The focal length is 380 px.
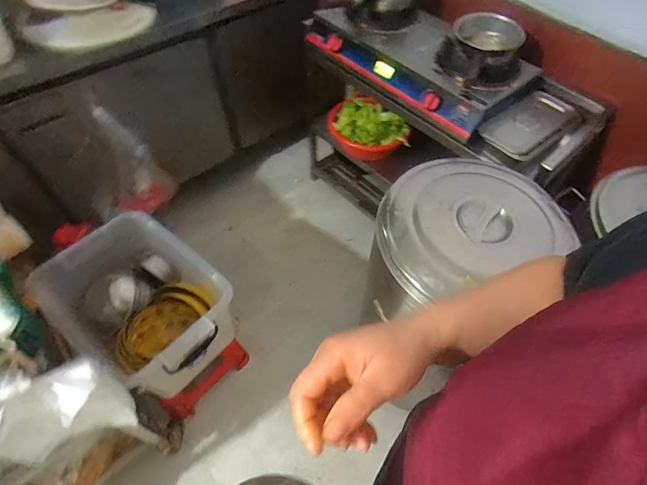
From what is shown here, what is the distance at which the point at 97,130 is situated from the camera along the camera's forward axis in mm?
1374

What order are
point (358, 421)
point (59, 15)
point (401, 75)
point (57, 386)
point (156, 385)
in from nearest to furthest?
point (358, 421) → point (57, 386) → point (156, 385) → point (401, 75) → point (59, 15)

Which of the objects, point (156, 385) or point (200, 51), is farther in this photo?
point (200, 51)

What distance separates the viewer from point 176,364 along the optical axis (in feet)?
3.104

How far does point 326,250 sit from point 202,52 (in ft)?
3.139

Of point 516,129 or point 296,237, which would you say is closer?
point 516,129

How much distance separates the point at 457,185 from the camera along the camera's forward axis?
2.742 feet

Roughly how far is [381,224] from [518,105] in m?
0.655

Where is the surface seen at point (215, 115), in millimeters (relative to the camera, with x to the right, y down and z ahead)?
(-489, -585, 1817)

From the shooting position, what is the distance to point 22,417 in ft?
2.181

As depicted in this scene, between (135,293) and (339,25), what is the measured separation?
1029mm

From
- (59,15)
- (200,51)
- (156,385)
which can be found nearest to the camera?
(156,385)

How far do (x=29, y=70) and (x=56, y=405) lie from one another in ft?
3.407

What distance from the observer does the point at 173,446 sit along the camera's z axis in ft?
4.012

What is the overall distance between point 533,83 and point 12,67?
150.5 cm

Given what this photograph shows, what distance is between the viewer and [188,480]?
1.225 meters

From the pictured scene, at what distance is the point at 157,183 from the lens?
156.0 cm

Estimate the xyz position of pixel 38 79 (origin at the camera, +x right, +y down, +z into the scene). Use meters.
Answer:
(-0.861, -0.497, 1.256)

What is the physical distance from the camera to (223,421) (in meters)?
1.331

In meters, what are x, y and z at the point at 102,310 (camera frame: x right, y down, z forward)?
(-0.604, 0.187, 1.119)

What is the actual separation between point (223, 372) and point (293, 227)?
69.3 centimetres

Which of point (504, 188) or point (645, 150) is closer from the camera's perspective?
point (504, 188)

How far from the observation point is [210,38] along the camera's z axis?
151.1 cm
